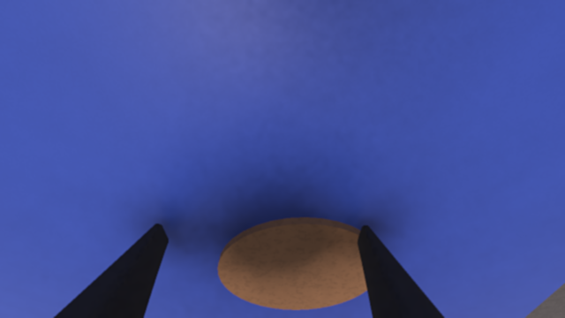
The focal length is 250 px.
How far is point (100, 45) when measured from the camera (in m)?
0.074

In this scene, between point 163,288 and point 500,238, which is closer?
point 500,238

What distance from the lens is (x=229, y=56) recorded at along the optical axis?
2.99 inches

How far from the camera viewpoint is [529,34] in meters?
0.073

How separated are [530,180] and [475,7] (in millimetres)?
85

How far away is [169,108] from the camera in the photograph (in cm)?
8.6

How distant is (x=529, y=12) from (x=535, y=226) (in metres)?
0.114

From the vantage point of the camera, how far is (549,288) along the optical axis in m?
0.169

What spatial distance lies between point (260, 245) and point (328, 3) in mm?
110

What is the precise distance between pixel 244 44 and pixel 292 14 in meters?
0.016

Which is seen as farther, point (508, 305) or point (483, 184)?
point (508, 305)

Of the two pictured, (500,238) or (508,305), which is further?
(508,305)

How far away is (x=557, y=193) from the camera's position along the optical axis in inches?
4.44

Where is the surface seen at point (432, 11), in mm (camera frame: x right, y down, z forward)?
(42, -41, 69)

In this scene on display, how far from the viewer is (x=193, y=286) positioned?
6.46 inches

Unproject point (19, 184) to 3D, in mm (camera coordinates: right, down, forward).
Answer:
(-114, 11, 108)

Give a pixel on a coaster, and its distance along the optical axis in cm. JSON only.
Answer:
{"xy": [294, 264], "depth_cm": 14.1}

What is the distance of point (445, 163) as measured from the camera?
102 millimetres
